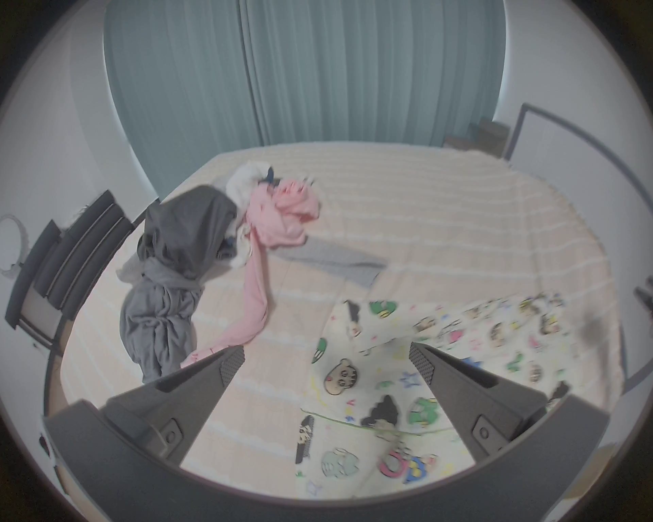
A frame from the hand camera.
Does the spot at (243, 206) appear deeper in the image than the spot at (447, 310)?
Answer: Yes.
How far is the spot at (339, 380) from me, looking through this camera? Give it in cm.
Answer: 20.0
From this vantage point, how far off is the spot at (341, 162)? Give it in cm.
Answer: 65.1
